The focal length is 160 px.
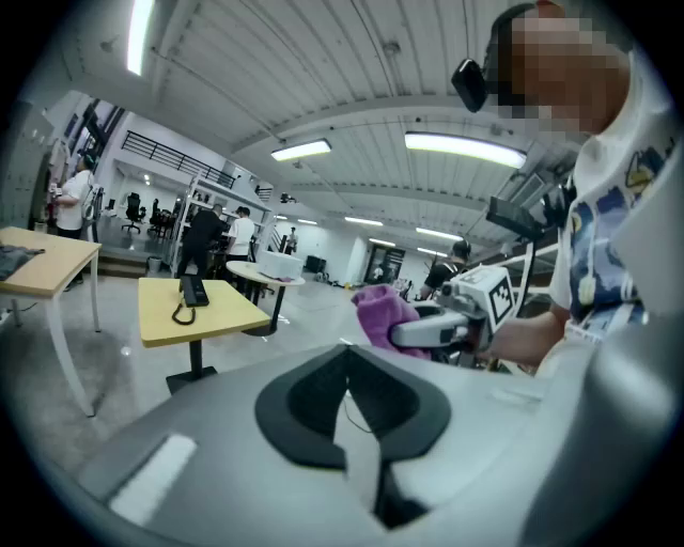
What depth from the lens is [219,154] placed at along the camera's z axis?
253.4cm

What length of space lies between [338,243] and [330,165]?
274.3cm

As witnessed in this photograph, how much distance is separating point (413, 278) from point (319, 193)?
390.7 cm

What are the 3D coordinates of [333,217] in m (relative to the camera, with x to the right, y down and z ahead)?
(-0.296, -1.629, 5.179)

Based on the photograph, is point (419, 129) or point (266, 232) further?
point (266, 232)

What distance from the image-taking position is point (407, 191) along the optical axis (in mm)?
2834

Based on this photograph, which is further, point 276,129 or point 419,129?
point 276,129

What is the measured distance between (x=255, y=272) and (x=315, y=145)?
178.0 cm

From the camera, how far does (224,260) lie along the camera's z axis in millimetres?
2790

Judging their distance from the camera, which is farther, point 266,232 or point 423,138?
point 266,232

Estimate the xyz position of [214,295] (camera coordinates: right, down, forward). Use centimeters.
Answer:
(-76.1, 17.1, 80.0)

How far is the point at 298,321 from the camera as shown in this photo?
2.510 meters

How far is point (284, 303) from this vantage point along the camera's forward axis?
300.0cm

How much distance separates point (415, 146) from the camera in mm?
1341

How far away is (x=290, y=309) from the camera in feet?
9.328

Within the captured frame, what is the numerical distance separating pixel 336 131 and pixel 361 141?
38.9 centimetres

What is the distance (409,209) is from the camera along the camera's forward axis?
3692 millimetres

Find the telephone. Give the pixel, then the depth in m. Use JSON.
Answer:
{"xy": [195, 291], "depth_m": 0.635}

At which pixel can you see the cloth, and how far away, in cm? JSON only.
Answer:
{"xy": [379, 313], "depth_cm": 16.6}
